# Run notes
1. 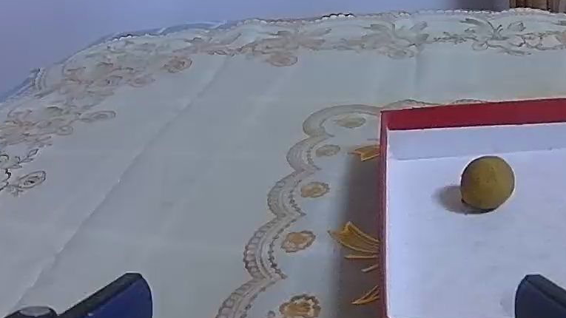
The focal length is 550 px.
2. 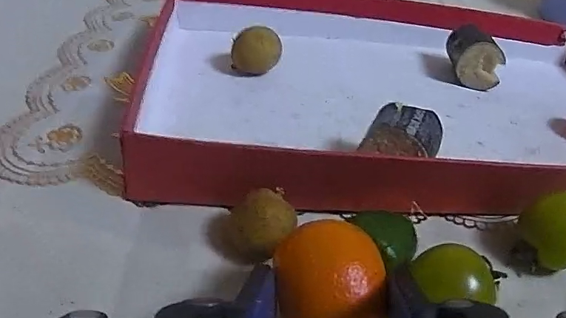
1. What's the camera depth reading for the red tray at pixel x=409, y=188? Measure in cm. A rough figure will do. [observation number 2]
24 cm.
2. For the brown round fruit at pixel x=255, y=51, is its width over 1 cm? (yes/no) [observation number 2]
Yes.
